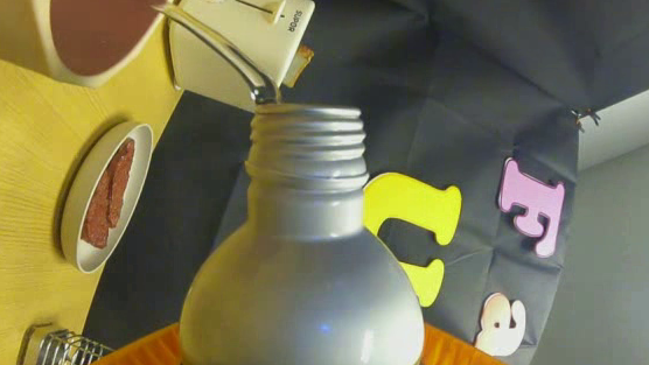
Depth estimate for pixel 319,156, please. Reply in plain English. Close to 3.4 inches.
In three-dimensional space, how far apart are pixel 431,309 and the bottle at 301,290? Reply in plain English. Somewhere around 36.0 inches.
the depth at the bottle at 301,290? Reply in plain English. 3.2 inches, roughly.
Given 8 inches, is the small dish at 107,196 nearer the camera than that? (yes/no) no
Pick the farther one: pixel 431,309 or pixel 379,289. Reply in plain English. Pixel 431,309 is farther.
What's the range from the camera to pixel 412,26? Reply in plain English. About 40.0 inches.
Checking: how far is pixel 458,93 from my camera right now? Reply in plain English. Approximately 40.5 inches.
